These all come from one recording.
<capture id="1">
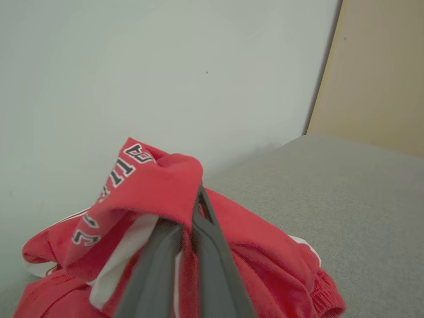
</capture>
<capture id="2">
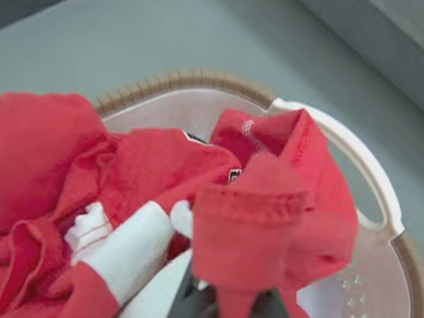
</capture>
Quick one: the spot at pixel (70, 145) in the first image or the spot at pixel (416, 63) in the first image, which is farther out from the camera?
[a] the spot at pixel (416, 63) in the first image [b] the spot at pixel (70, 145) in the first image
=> [a] the spot at pixel (416, 63) in the first image
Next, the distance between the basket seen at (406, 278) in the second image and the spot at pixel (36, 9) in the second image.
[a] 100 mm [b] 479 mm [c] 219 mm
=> [b] 479 mm
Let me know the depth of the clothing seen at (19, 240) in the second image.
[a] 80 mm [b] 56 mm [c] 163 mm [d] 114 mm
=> [c] 163 mm
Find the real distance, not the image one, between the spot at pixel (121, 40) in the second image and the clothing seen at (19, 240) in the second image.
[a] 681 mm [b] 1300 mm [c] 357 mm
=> [c] 357 mm
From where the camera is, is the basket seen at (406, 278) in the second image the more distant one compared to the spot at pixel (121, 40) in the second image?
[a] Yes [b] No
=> [b] No
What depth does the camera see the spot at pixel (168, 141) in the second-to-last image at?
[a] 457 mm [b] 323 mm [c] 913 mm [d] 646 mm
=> [a] 457 mm
